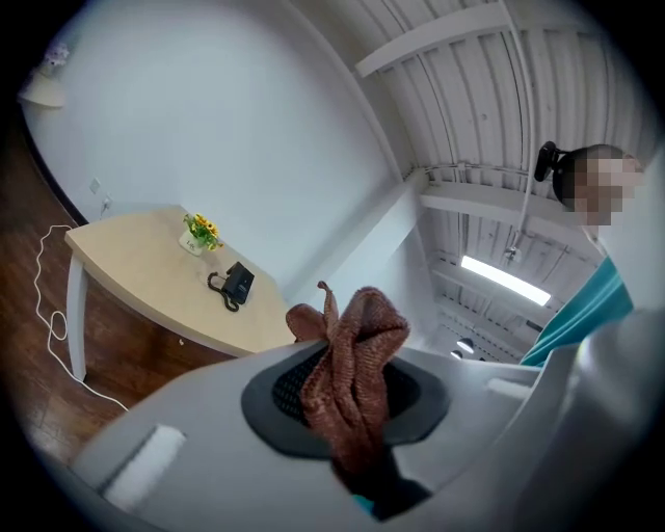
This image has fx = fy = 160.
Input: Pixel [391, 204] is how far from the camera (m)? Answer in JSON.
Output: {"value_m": 1.58}
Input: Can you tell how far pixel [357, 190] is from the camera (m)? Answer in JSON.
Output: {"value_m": 1.52}
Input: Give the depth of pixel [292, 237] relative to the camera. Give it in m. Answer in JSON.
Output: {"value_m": 1.36}
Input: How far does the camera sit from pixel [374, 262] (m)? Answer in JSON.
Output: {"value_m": 1.69}
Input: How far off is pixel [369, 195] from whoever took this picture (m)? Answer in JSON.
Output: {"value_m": 1.62}
